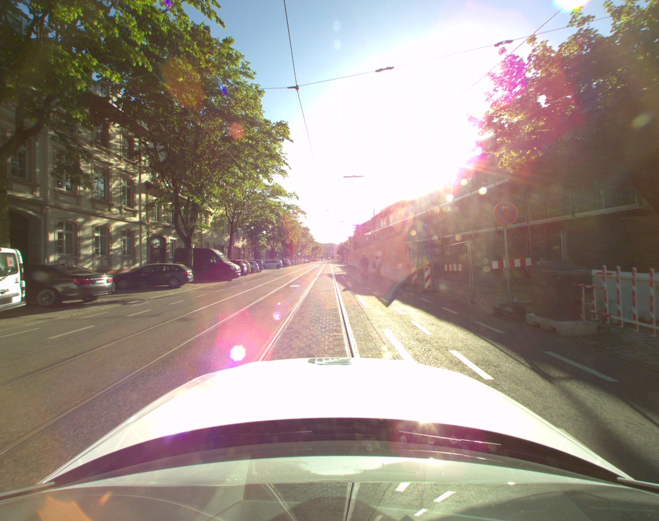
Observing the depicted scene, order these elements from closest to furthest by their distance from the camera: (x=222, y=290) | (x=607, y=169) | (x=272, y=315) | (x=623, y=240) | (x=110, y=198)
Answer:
(x=272, y=315)
(x=623, y=240)
(x=607, y=169)
(x=222, y=290)
(x=110, y=198)

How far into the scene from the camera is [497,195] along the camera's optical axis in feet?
61.7

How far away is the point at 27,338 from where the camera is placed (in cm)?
535

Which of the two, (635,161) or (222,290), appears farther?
(222,290)

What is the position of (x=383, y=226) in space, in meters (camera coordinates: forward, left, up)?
(41.60, -8.53, 5.19)

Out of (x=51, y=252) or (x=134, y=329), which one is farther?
(x=51, y=252)

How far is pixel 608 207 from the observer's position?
12.1 m

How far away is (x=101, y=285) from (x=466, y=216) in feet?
79.0

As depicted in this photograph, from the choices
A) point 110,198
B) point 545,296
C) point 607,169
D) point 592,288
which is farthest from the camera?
point 110,198

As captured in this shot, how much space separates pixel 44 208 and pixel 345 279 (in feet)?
56.2

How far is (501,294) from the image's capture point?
10.0 metres

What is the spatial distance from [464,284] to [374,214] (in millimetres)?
39252

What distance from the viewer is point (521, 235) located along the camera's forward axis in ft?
55.6

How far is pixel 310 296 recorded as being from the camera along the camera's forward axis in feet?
35.2

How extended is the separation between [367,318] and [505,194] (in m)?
16.8

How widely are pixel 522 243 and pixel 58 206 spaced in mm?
27007

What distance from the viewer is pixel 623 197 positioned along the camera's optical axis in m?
11.5

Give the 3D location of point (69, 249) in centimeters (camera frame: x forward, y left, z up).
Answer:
(1529, 1521, 62)

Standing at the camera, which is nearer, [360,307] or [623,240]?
[360,307]

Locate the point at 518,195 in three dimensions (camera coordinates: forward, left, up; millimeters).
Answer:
(16959, -12020, 4055)

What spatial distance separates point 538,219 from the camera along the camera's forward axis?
51.3 ft

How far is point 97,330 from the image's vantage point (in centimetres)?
589

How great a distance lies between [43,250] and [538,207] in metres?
27.1
